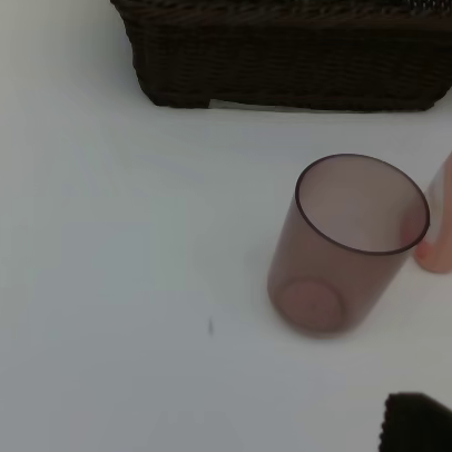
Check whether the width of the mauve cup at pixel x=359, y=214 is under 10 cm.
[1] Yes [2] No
1
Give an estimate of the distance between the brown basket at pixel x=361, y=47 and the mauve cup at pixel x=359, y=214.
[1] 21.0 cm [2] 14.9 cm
2
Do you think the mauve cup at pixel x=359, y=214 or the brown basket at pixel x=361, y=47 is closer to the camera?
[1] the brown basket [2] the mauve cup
2
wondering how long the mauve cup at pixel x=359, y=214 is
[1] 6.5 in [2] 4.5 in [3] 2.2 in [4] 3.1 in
2
